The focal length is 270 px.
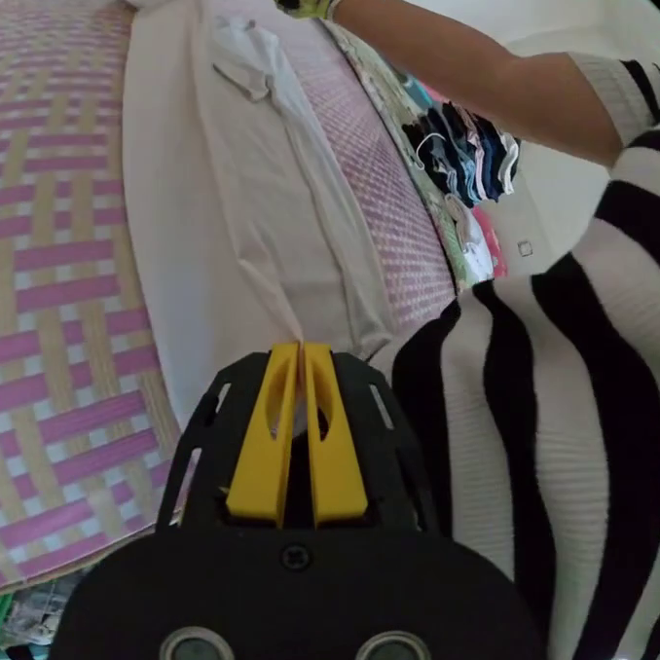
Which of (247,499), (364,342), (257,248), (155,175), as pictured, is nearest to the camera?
(247,499)

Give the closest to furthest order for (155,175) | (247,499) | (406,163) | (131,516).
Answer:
1. (247,499)
2. (131,516)
3. (155,175)
4. (406,163)

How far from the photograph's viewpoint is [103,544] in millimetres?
114

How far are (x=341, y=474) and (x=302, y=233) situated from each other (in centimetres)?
32.8

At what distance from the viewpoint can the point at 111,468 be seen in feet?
0.455

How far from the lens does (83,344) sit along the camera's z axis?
0.143m

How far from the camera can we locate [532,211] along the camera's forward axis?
2117 mm

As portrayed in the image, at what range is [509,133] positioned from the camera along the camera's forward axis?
812 mm

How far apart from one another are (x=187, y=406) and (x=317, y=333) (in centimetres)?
17.8

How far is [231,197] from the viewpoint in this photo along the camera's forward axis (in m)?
0.272

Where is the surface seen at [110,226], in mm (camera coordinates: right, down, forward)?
(-176, -88, 170)

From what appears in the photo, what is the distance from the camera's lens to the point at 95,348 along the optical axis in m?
0.150

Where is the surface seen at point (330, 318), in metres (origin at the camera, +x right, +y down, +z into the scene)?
(0.001, -0.015, 0.355)

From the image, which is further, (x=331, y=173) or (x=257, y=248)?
(x=331, y=173)

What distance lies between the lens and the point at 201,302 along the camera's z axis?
8.84 inches

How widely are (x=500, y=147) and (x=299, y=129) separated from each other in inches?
37.83

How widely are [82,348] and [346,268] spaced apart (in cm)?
32.9

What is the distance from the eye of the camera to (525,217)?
85.92 inches

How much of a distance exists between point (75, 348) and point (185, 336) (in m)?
0.089

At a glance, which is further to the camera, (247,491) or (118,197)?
(118,197)

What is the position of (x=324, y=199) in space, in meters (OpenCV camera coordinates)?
(-0.006, -0.201, 0.397)

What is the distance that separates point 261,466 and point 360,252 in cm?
40.4

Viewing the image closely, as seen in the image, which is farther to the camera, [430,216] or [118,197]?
[430,216]
